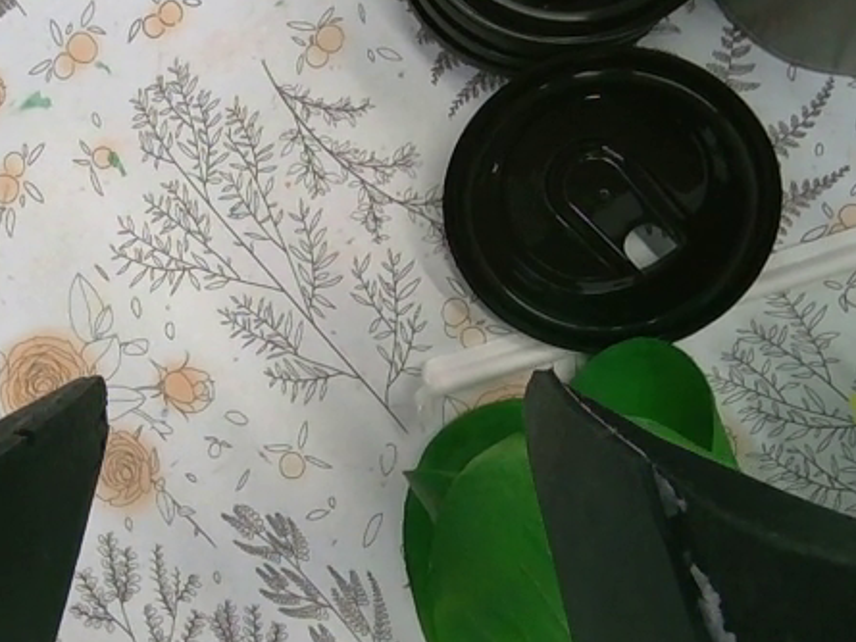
* **gripper opening for the lid @ (x=614, y=185):** 9 centimetres.
* **depth to the lid @ (x=614, y=185):** 23 centimetres.
